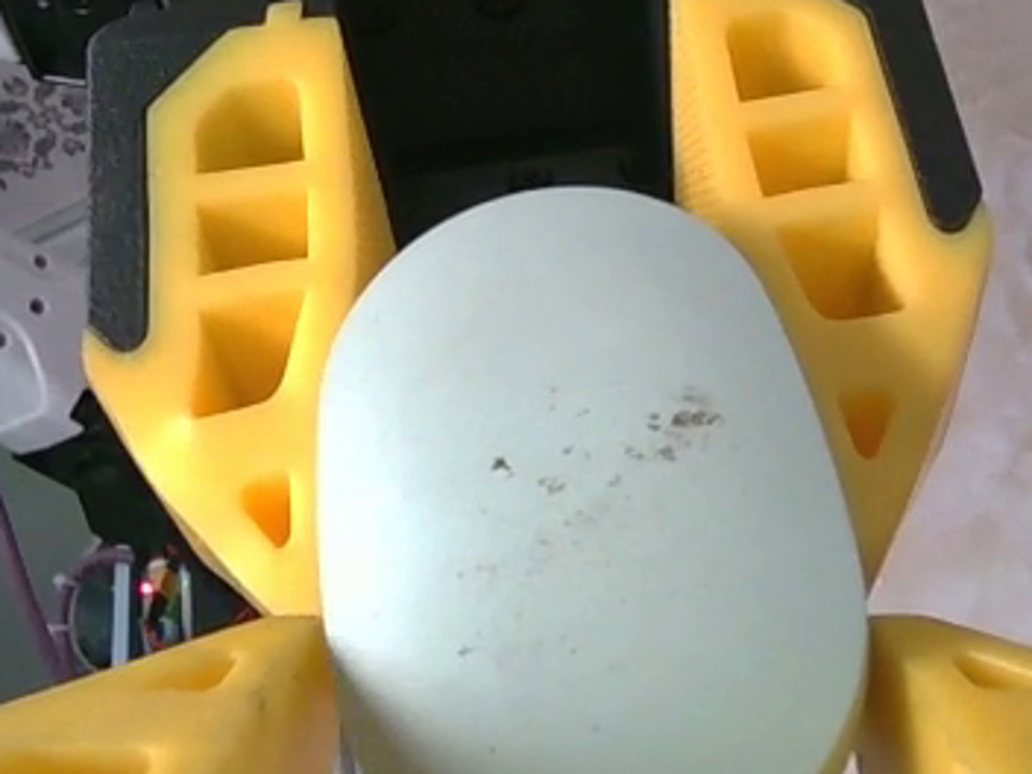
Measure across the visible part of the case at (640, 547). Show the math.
True size ≈ 3.8 cm
Edges: (324, 607), (845, 509)
Apparent size = √((845 − 324)² + (607 − 509)²) = 530 px
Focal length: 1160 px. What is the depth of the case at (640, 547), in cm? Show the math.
Distance = focal length × true size ÷ apparent size = 1160 × 3.8 ÷ 530 = 8.3 cm
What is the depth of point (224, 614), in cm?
52.4
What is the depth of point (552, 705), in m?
0.076
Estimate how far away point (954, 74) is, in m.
0.595
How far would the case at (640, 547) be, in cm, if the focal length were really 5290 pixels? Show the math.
Distance = focal length × true size ÷ apparent size = 5290 × 3.8 ÷ 530 = 37.9 cm
